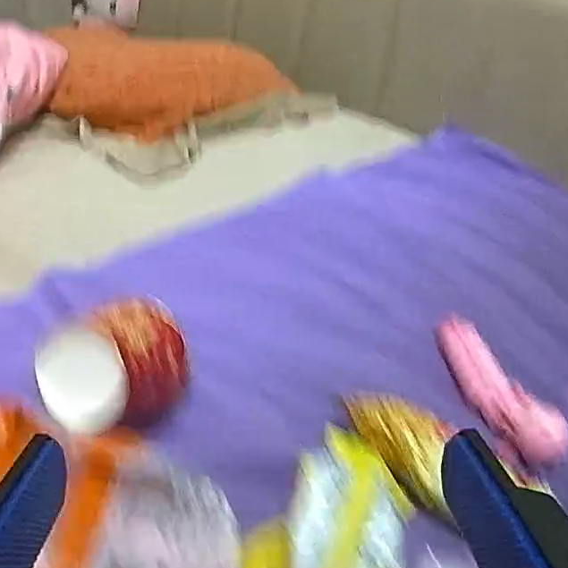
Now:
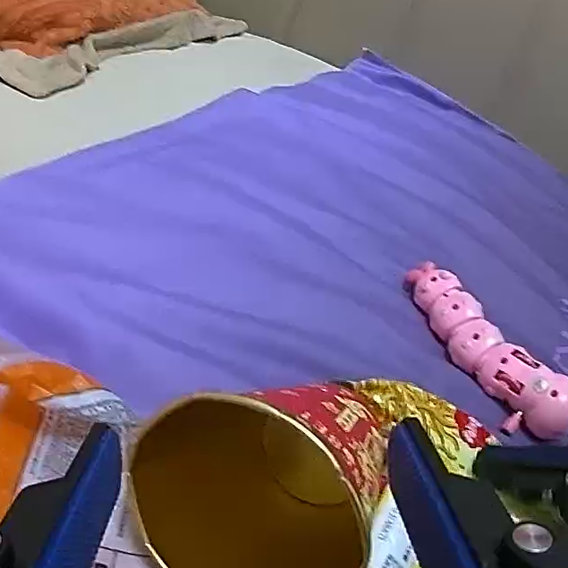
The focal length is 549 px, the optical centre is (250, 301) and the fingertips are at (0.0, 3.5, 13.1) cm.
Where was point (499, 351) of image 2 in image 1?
[500, 391]
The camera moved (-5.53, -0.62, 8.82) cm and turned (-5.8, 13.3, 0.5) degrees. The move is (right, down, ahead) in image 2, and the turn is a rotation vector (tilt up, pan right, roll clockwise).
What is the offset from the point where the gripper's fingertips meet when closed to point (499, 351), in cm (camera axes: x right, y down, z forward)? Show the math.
In image 1: (500, 391)
Lens distortion: significant, but it mostly cancels in the depth
Without the rotation = (500, 391) rotated by (5.8, -13.3, -0.5) degrees = (357, 329)
Shift in x = 357 - 499 = -142 px
Pixels from centre = 357 - 250 = 107 px
Depth = (focal length · move right - pixels from centre · move ahead) / shift = (549 · (-5.53) - 107 · 8.82) / (-142) = (-3035.97 - 943.74) / (-142) = -3979.71 / (-142) = 28.0 cm
Right of the camera ≈ 13.7 cm
Down from the camera ≈ 2.8 cm
Offset = (right, down, depth) - fingertips = (13.7, 2.8, 28.0) - (0.0, 3.5, 13.1) = (13.7, -0.7, 14.9) cm
Would closing now pinch that exact spot? no
